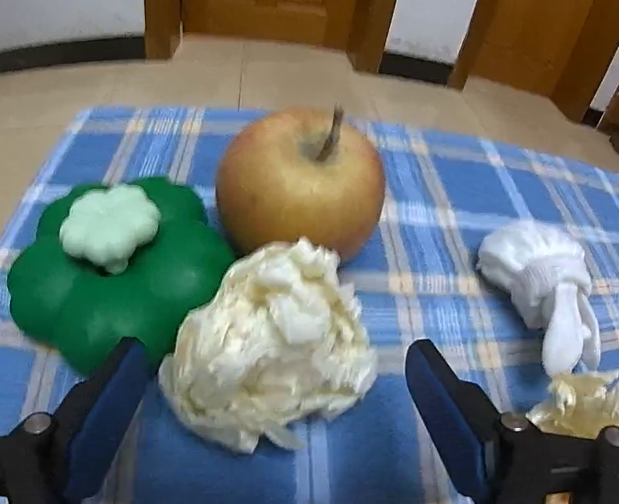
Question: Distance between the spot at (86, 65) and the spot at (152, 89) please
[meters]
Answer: 0.45 meters

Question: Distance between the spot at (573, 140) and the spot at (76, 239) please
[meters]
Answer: 2.19 meters

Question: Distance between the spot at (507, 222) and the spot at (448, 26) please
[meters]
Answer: 1.57 meters

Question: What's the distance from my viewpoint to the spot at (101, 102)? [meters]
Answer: 1.17 meters

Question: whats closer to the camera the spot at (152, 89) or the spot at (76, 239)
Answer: the spot at (76, 239)

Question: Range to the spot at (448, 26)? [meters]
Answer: 1.38 meters

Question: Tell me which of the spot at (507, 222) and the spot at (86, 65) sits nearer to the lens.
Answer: the spot at (507, 222)

